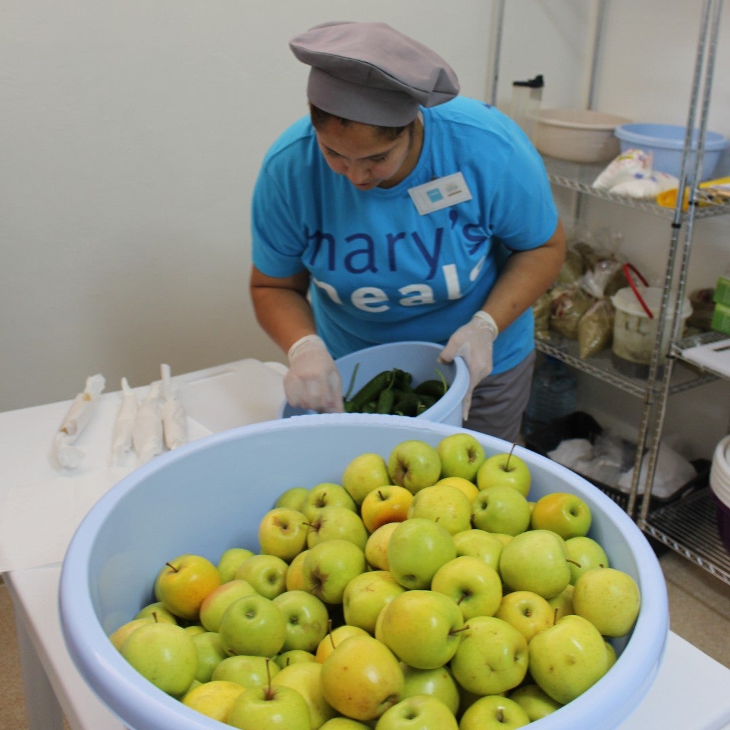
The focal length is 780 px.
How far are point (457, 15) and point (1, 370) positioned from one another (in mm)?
1708

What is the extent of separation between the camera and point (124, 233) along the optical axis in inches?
83.4

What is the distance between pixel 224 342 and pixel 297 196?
1.17 metres

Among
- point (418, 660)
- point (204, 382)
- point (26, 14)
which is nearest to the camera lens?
point (418, 660)

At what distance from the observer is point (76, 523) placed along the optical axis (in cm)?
105

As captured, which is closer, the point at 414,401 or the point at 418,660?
the point at 418,660

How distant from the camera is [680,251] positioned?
2.45 meters

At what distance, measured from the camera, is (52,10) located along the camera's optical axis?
184 centimetres

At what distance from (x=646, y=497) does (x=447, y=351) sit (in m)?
1.23

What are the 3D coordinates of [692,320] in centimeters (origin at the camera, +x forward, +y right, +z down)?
(223, 93, -13)

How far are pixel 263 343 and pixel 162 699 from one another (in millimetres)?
1944

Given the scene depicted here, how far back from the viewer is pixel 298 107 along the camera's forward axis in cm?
225

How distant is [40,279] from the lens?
6.70 ft

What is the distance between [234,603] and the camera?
27.7 inches

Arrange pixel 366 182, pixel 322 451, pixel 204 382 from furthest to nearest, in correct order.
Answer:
pixel 204 382 > pixel 366 182 > pixel 322 451

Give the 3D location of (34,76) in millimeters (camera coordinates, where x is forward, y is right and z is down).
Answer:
(1864, -789, -688)

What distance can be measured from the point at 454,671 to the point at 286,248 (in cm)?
86

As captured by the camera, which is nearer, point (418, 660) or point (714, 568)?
point (418, 660)

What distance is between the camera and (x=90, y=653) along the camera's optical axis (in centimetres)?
61

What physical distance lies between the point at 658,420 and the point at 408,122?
1377mm

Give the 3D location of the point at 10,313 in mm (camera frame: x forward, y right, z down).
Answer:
(2033, -923, -133)

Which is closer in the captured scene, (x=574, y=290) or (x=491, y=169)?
(x=491, y=169)

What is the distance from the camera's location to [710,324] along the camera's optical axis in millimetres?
2201
